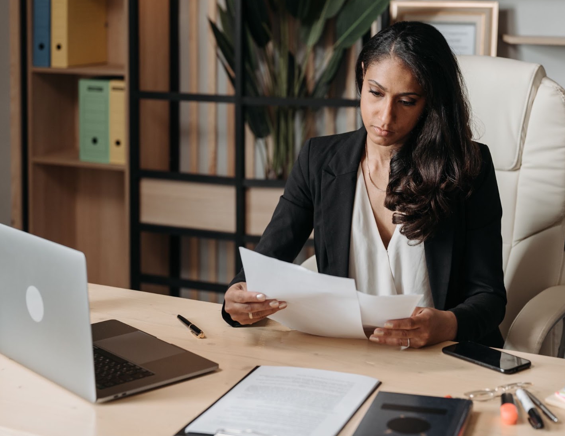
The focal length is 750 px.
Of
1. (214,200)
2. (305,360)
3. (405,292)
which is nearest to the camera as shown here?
(305,360)

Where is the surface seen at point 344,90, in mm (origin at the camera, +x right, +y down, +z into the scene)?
(256, -525, 3110)

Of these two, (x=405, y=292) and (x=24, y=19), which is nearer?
(x=405, y=292)

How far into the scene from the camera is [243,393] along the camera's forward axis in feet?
3.72

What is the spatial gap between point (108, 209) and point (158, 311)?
7.15 feet

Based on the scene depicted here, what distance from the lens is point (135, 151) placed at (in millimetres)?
3104

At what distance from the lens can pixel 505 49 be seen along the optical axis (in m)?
2.83

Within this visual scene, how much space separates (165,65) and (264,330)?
2.13 m

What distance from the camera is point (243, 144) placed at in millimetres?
2928

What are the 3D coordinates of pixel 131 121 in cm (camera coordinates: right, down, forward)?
(-61, -39, 306)

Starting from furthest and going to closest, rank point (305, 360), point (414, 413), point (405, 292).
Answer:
point (405, 292) → point (305, 360) → point (414, 413)

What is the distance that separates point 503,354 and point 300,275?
385 mm

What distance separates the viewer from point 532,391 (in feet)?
3.83

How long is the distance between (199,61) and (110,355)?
7.39 ft

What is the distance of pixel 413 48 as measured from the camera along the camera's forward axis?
1556 millimetres

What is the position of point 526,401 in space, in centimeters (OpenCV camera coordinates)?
(36, 27, 110)

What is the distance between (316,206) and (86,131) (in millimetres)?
1772

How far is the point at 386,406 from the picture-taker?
42.4 inches

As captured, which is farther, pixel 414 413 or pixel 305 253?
pixel 305 253

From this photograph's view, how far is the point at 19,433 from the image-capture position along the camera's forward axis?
1020 millimetres

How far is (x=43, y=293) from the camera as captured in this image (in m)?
1.14

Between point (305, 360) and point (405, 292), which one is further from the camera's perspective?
point (405, 292)

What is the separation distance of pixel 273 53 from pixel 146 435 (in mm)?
2331
